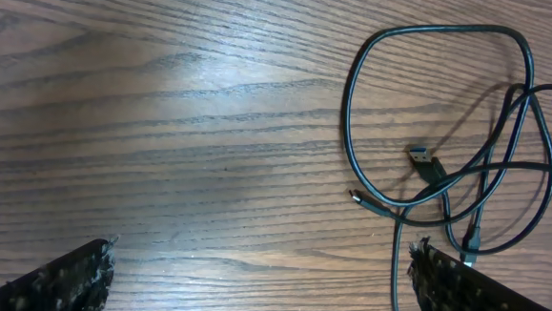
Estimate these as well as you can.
Question: From where this photo was taken, how far away is point (475,254)?
a) 1201 millimetres b) 273 millimetres c) 573 millimetres
Answer: b)

Question: What is the depth value of point (48,71)?
a) 322 millimetres b) 476 millimetres c) 218 millimetres d) 148 millimetres
Answer: d)

Question: How much further from the lens than point (247,63) is point (466,136)?
a) 69 millimetres b) 124 millimetres
Answer: a)

Question: How far is point (239,93) from where the picture was taken?
a) 91 millimetres b) 181 millimetres
Answer: b)

Question: Distance of point (145,43) from the lens?
a) 56 millimetres b) 159 millimetres c) 94 millimetres
Answer: b)

